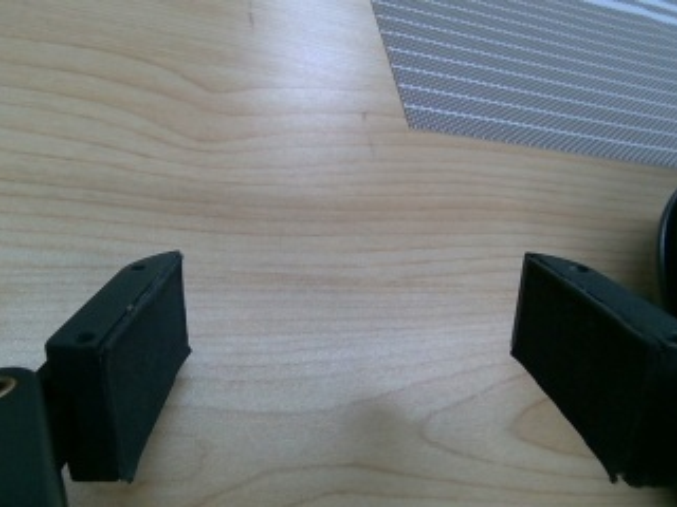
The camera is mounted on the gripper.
| the spot at (98, 241)/the placemat @ (582, 72) closer to camera | spot at (98, 241) |
| the spot at (284, 320) z distance from camera (cm) | 12.3 |
| distance from camera to the spot at (322, 79) (cm) | 18.3 |
| depth excess of the spot at (472, 201) over the spot at (441, 412) (cm) | 4.9 |
| farther from viewpoint the spot at (396, 398) vs the spot at (379, 64) | spot at (379, 64) |
